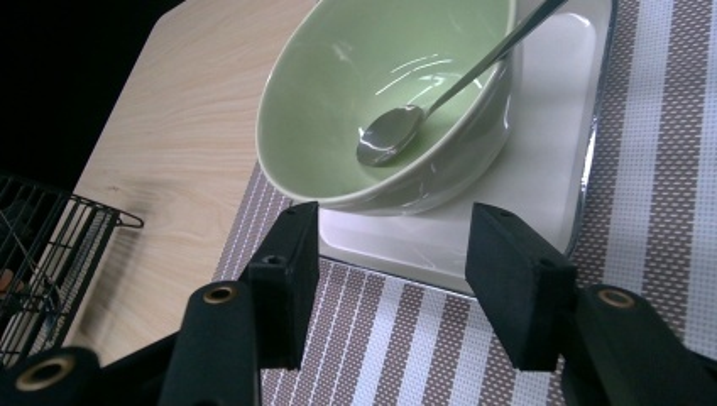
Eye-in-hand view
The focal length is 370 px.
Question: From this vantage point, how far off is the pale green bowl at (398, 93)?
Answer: The pale green bowl at (398, 93) sits about 20.5cm away.

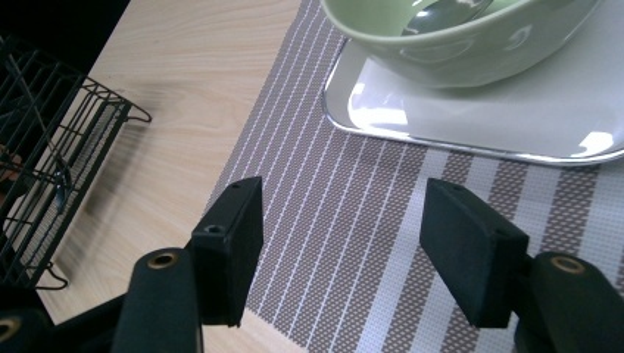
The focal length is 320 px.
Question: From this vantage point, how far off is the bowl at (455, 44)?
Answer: The bowl at (455, 44) sits about 10.8cm away.

